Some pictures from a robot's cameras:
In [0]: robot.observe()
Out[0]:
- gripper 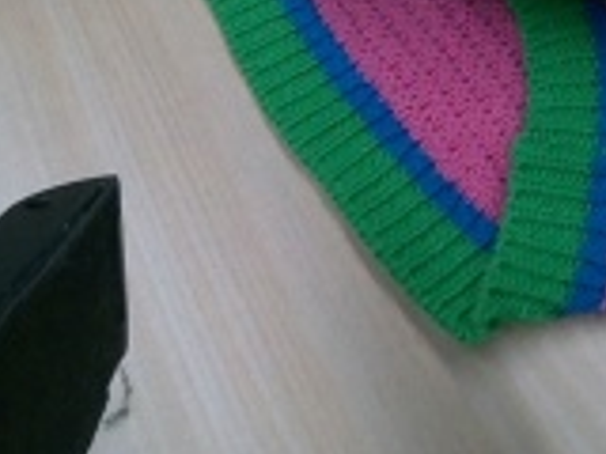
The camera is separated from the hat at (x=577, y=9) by 18 centimetres.
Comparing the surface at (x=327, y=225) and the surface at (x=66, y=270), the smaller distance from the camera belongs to the surface at (x=66, y=270).
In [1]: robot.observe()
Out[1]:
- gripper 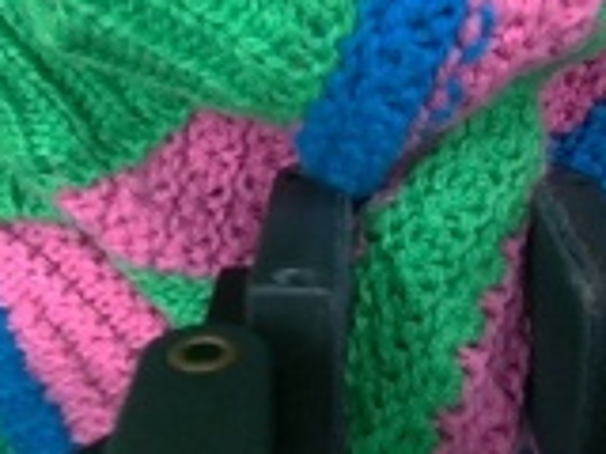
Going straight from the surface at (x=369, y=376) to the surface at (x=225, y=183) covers 3 centimetres.
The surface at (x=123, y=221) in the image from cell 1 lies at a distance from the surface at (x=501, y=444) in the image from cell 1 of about 5 centimetres.
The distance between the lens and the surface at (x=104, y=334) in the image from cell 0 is 9 centimetres.
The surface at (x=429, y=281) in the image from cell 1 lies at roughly 8 centimetres from the camera.
